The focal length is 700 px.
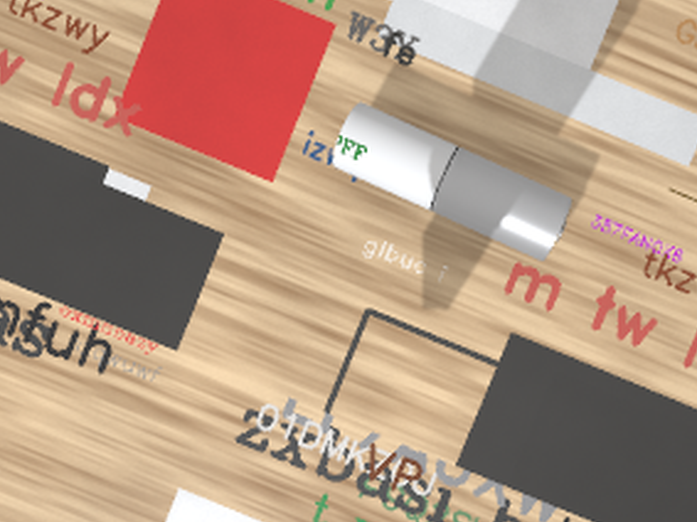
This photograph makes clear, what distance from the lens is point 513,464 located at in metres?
0.217

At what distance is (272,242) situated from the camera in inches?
9.10

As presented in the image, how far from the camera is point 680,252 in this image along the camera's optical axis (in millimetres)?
208

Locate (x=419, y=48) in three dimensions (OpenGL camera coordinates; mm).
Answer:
(24, 67, -223)

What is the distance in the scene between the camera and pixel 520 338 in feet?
0.712

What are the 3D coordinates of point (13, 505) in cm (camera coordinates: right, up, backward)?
(-10.5, -8.0, -24.6)

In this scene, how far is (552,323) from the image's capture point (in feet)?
0.706

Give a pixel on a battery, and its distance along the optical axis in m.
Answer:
(451, 180), 0.200 m

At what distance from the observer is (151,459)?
238 millimetres

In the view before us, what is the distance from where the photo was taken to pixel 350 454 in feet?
0.743

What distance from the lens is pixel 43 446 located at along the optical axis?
0.244m
